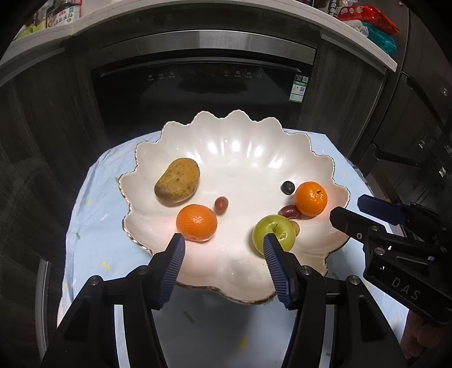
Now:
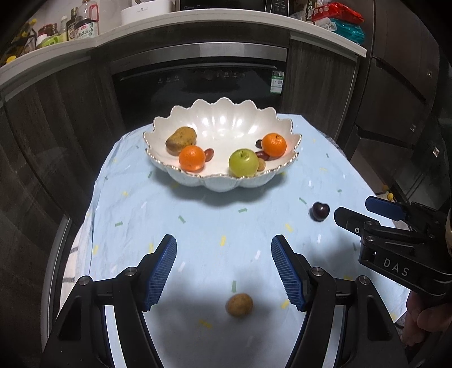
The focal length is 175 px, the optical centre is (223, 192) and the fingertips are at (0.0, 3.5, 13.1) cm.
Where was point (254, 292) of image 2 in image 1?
out of view
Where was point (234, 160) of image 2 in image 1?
[262, 237]
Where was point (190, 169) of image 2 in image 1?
[194, 241]
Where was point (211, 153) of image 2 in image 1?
[224, 204]
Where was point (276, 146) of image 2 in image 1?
[317, 205]
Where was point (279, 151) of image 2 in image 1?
[319, 210]
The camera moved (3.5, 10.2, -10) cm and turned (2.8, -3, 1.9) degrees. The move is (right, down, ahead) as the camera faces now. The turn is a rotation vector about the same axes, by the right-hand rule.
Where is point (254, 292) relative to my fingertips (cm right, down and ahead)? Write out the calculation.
Same point in image 1: out of view, so can't triangulate
Depth: about 17.4 cm
Right of the camera: about 3.6 cm
Down from the camera: about 11.5 cm
From the fingertips = (right, down, depth) - fingertips = (3.6, 11.5, 17.4) - (0.0, 3.5, 13.1) = (3.6, 8.0, 4.3) cm
Between the fingers? no
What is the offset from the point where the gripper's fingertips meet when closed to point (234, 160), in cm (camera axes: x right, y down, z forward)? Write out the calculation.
Same point in image 1: (262, 237)
Lens distortion: small
Without the rotation = (262, 237) rotated by (-2.8, 3, -1.9) degrees = (274, 245)
Disparity in y = 245 - 160 = 85 px
Pixels from centre = 245 - 192 = 53 px
Depth = (focal length * move down - pixels from centre * move ahead) / disparity = (175 * 10.2 - 53 * (-10)) / 85 = (1785 - (-530)) / 85 = 2315 / 85 = 27.2 cm
Right of the camera = (x - centre x) * depth / focal length = (234 - 223) * 27.2 / 175 = 1.7 cm
Down from the camera = (y - centre y) * depth / focal length = (160 - 192) * 27.2 / 175 = -5.0 cm
From the fingertips = (right, down, depth) - fingertips = (1.7, -5.0, 27.2) - (0.0, 3.5, 13.1) = (1.7, -8.5, 14.1) cm
Between the fingers? no
